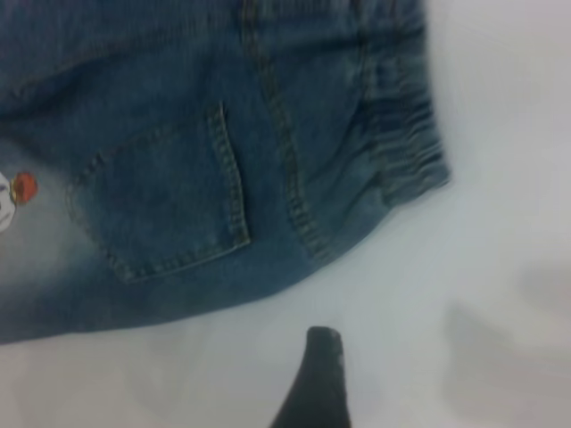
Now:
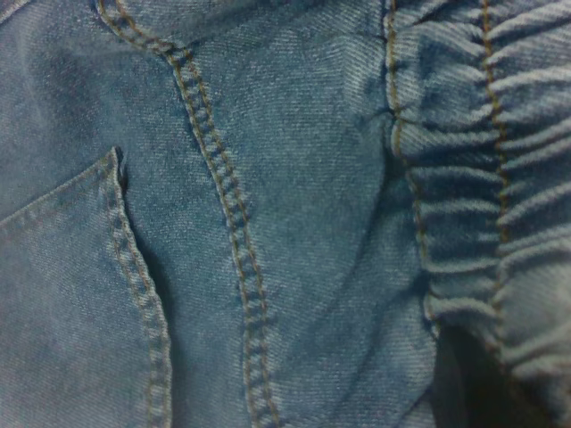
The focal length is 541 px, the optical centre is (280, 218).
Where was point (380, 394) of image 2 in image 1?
[347, 193]
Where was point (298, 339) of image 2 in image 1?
[312, 175]
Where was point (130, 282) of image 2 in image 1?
[223, 161]
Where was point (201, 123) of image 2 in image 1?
[270, 92]
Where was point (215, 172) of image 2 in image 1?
[275, 112]
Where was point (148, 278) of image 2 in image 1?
[233, 159]
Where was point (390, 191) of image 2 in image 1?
[357, 115]
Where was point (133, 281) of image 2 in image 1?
[225, 161]
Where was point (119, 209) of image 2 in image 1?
[222, 126]
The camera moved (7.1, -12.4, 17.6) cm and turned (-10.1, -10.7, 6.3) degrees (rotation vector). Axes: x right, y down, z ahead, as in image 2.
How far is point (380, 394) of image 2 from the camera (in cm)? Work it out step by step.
Same point in image 1: (347, 193)
Lens distortion: small
Without the rotation = (347, 193) rotated by (10.1, 10.7, -6.3) degrees = (448, 79)
Shift in y = 79 - 394 = -315 px
Pixels from centre = 79 - 218 = -139 px
Depth = (focal length * move down - pixels from centre * move ahead) / shift = (541 * (-12.4) - (-139) * 17.6) / (-315) = (-6708.4 - (-2446.4)) / (-315) = -4262 / (-315) = 13.5 cm
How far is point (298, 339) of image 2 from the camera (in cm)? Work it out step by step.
Same point in image 1: (312, 175)
Lens distortion: small
Without the rotation = (312, 175) rotated by (10.1, 10.7, -6.3) degrees = (408, 65)
Shift in y = 65 - 339 = -274 px
Pixels from centre = 65 - 218 = -153 px
Depth = (focal length * move down - pixels from centre * move ahead) / shift = (541 * (-12.4) - (-153) * 17.6) / (-274) = (-6708.4 - (-2692.8)) / (-274) = -4015.6 / (-274) = 14.7 cm
